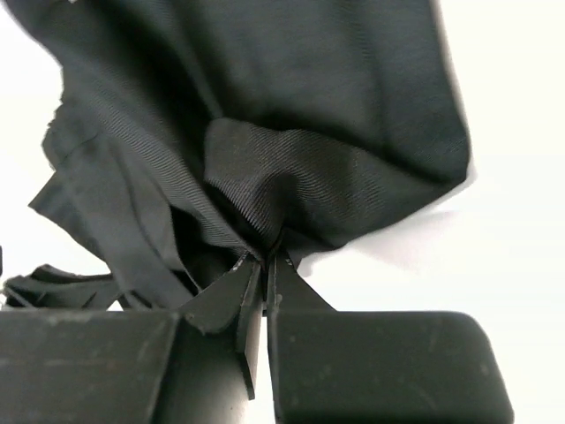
Locate the clothing with one point.
335,88
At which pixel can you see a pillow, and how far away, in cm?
This image doesn't seem to have a pillow in it.
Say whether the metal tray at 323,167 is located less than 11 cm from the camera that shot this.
I can't spot any metal tray.
